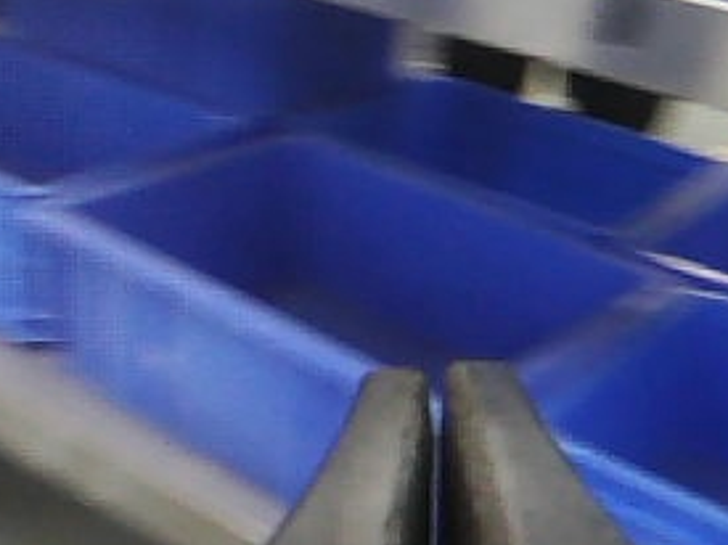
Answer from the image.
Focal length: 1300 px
Operator: distance from camera to pixel x=559, y=514?
[A] 31.8 cm
[B] 20.9 cm
[C] 13.7 cm
[D] 9.0 cm
Robot: [D] 9.0 cm
Operator: Depth to pixel x=189, y=445, please.
[A] 230.8 cm
[B] 114.7 cm
Robot: [B] 114.7 cm
Operator: How far from the camera would you say pixel x=186, y=329 is?
[A] 109.1 cm
[B] 156.7 cm
[C] 76.0 cm
Robot: [A] 109.1 cm
Operator: Distance of pixel x=546, y=292 from the lens?
[A] 37.4 cm
[B] 220.7 cm
[C] 67.6 cm
[D] 122.1 cm
Robot: [D] 122.1 cm
Operator: What's the range from the camera to pixel x=59, y=284?
[A] 47.8 cm
[B] 194.0 cm
[C] 76.2 cm
[D] 121.6 cm
Robot: [D] 121.6 cm
